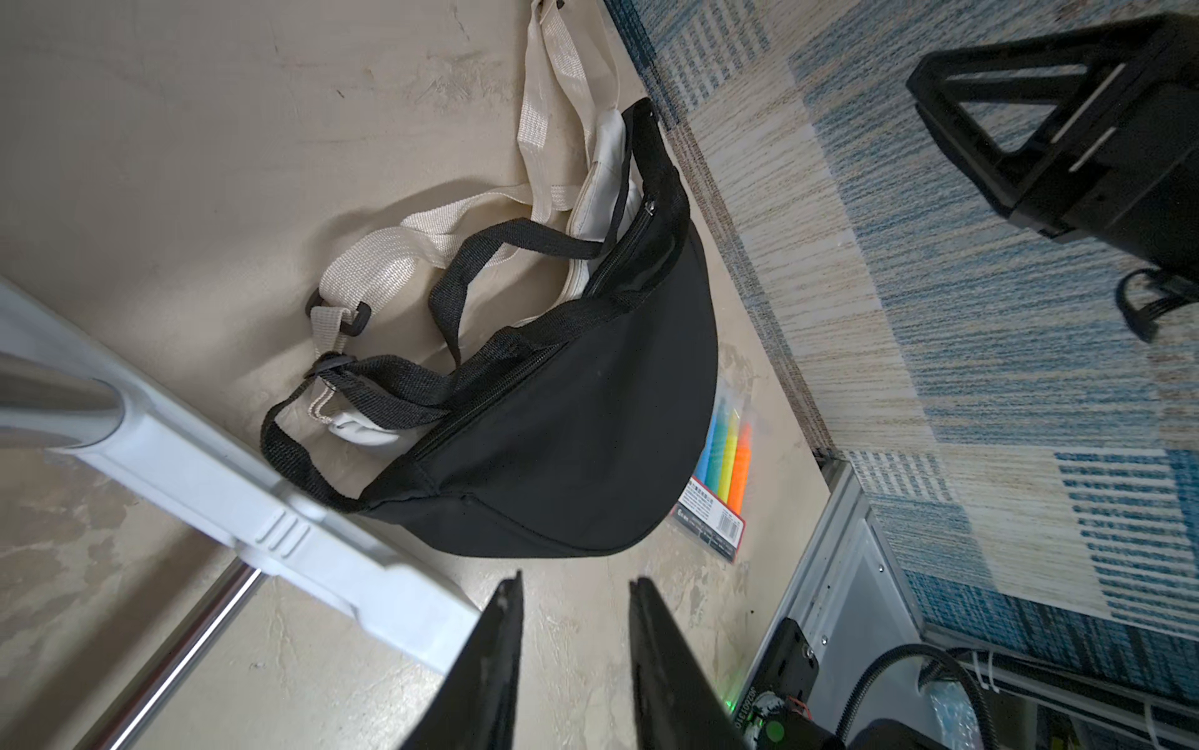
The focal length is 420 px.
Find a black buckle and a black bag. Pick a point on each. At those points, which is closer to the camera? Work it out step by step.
Black buckle: pixel (351, 326), depth ≈ 22.0 cm
Black bag: pixel (551, 467), depth ≈ 25.9 cm
Comparison: 22.0 < 25.9
Answer: black buckle
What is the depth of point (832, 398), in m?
0.52
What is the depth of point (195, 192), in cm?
20.8
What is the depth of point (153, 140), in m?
0.20
